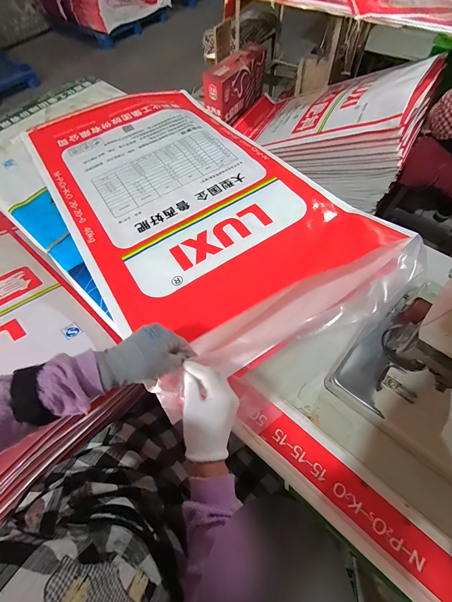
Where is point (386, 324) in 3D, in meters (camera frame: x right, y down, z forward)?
(0.266, 0.038, 0.431)

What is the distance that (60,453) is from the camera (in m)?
0.47

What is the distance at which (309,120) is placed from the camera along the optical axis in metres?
1.12

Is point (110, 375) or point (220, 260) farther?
point (220, 260)

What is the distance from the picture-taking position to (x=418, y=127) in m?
1.01

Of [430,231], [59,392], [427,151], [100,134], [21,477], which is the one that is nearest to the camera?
[59,392]

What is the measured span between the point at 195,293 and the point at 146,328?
5.99 inches

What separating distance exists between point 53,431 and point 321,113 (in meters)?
1.40

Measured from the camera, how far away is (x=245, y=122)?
4.685ft

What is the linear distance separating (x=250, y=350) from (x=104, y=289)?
1.018ft

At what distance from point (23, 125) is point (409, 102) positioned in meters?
1.23

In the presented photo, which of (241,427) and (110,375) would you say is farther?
(241,427)

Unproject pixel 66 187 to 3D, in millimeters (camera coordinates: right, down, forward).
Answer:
(-403, -286, 656)

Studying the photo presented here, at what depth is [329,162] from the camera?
42.16 inches

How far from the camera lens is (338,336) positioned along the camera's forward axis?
454 mm

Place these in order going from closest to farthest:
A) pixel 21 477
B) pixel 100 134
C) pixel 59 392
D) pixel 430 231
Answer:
1. pixel 59 392
2. pixel 21 477
3. pixel 100 134
4. pixel 430 231

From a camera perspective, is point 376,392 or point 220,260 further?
point 220,260

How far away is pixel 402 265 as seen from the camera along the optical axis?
18.45 inches

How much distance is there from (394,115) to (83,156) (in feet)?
3.23

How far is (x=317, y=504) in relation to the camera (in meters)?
0.37

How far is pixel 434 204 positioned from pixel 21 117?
5.996ft

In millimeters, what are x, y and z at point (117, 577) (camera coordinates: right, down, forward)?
(-101, 258, 242)

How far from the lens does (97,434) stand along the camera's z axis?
506 millimetres
